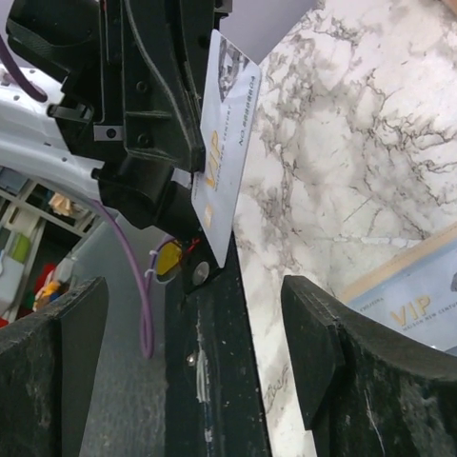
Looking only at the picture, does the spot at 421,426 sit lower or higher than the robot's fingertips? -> lower
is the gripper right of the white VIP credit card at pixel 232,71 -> no
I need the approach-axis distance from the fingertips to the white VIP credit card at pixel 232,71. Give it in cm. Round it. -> 6
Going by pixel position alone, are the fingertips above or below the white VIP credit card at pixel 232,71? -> below
